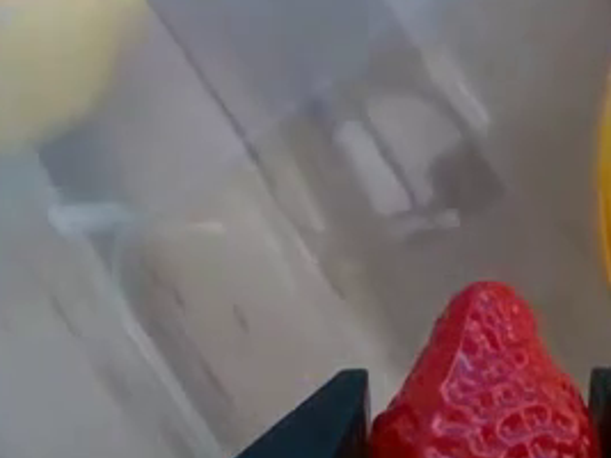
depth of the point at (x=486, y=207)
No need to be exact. 6 in.
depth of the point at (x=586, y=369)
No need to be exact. 6 in.
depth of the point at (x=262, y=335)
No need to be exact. 7 in.
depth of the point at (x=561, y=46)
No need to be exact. 6 in.
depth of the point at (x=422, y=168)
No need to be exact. 6 in.
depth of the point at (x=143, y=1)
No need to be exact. 7 in.
